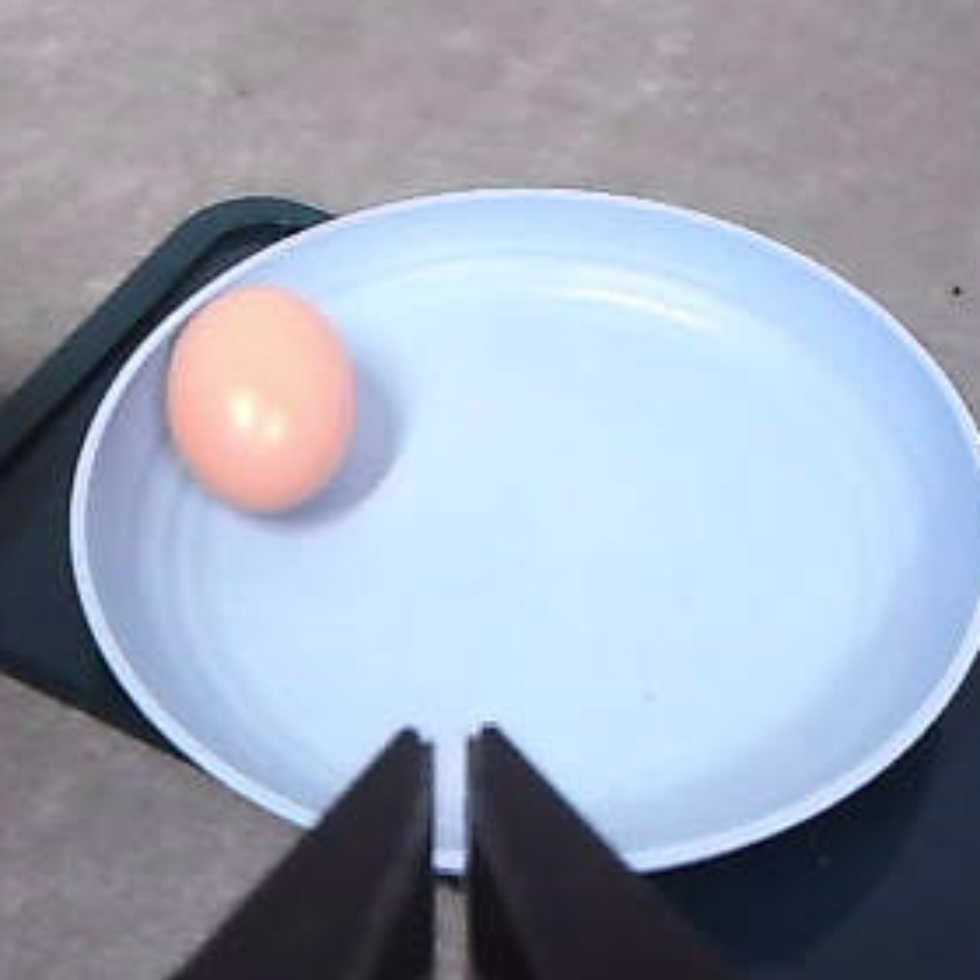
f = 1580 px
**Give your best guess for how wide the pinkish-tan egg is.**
4.1 cm, roughly.

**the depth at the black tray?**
Roughly 30.1 cm from the viewpoint.

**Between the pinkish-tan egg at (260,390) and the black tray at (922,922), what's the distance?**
That's roughly 17.1 cm.

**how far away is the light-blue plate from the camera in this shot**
It's 36.4 cm away.

